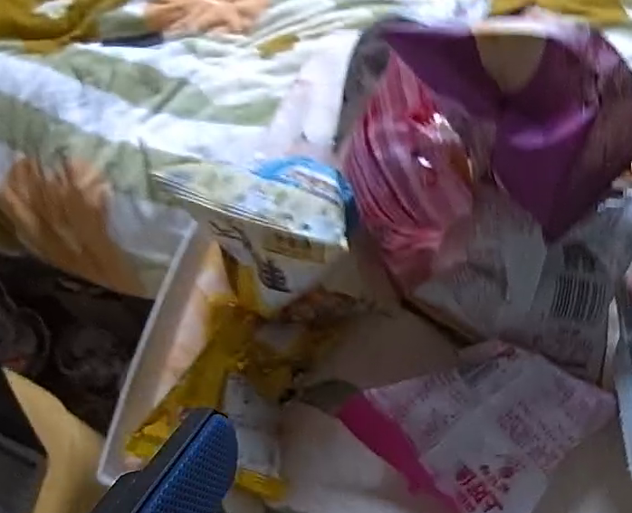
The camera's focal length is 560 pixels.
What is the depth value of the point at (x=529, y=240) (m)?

approx. 0.228 m

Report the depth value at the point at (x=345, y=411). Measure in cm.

approx. 26.6 cm

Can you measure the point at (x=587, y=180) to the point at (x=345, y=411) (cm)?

approx. 15.6 cm

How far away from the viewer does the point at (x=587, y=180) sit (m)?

approx. 0.209 m

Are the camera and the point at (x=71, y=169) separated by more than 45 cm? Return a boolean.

true

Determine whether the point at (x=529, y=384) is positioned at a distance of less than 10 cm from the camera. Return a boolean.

false

